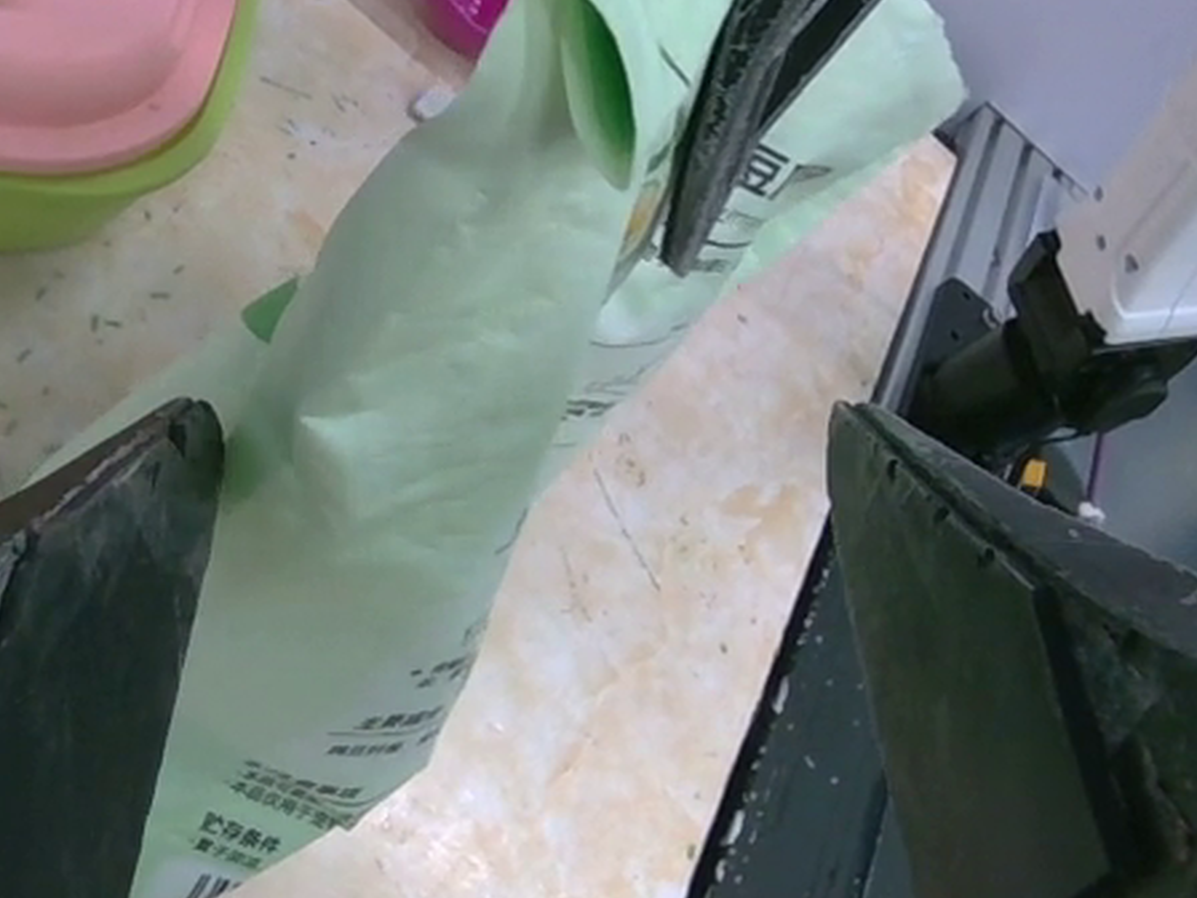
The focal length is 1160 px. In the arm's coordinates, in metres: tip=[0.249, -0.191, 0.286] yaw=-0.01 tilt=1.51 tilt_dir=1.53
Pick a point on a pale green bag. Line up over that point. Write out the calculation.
Pale green bag: at (412, 383)
Spot straight below the gripper: (520, 433)
Offset right in the image ≈ -0.019 m
Offset up in the image ≈ -0.003 m
Image right, in the arm's axes = (cos(yaw), sin(yaw)) = (cos(-0.01), sin(-0.01)) = (1.000, -0.010)
Image up, in the arm's axes = (-sin(yaw), cos(yaw)) = (0.010, 1.000)
Move = offset right × image right + offset up × image up = -0.019 × (1.000, -0.010) + (-0.003) × (0.010, 1.000) = (-0.019, -0.003) m
New position = tip + move = (0.249, -0.191) + (-0.019, -0.003) = (0.230, -0.194) m
Distance to move = √((-0.019)² + (-0.003)²) = 0.019 m
Lined up before the move (within 0.02 m)? 0.019 < 0.02, so yes
